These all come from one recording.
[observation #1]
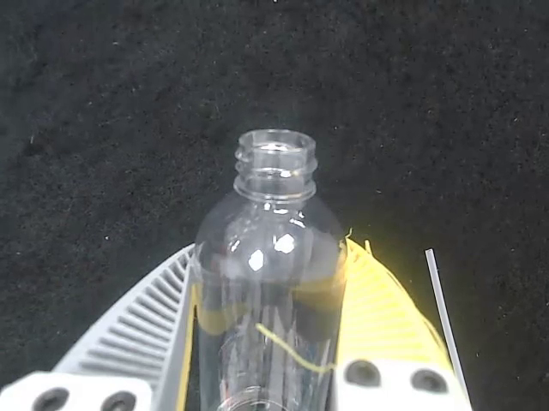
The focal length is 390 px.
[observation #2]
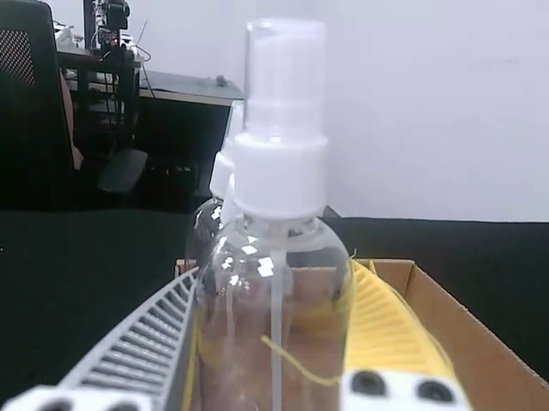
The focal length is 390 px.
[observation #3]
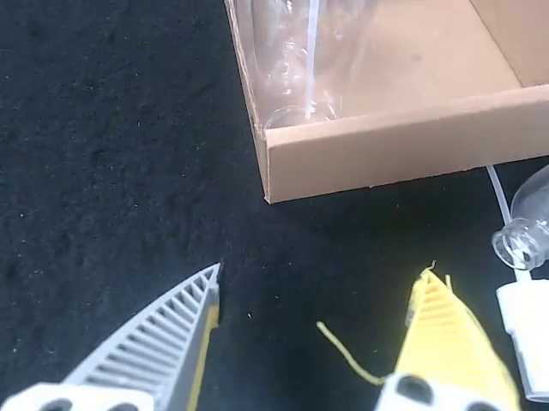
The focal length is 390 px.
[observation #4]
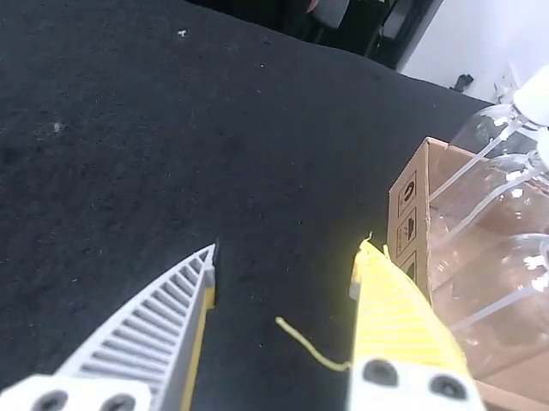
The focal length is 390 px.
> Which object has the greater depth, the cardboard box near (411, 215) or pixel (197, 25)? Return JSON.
{"value": "pixel (197, 25)"}
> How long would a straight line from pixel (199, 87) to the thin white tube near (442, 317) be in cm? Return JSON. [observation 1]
{"value_cm": 15.0}
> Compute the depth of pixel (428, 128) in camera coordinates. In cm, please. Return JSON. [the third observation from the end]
{"value_cm": 103.9}
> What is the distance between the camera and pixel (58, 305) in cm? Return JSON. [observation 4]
{"value_cm": 18.8}
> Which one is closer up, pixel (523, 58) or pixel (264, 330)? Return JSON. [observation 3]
{"value": "pixel (264, 330)"}
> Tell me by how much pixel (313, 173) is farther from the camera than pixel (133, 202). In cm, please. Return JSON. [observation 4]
{"value_cm": 5.3}
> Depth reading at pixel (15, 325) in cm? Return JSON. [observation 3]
{"value_cm": 16.5}
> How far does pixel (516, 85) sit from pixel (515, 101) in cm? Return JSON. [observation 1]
{"value_cm": 0.8}
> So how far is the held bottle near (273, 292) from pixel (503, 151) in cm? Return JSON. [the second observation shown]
{"value_cm": 91.9}
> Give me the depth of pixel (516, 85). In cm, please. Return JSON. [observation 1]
{"value_cm": 19.4}
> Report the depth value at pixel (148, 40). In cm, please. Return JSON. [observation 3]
{"value_cm": 23.2}
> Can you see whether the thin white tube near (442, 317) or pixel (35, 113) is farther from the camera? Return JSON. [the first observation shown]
{"value": "thin white tube near (442, 317)"}
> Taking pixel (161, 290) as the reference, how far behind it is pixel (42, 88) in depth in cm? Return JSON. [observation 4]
{"value_cm": 18.6}
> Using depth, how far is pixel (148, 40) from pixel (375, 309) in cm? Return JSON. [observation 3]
{"value_cm": 19.4}
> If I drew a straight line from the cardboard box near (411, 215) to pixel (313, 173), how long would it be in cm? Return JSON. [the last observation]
{"value_cm": 8.8}
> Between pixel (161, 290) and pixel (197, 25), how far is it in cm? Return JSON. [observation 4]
{"value_cm": 36.7}
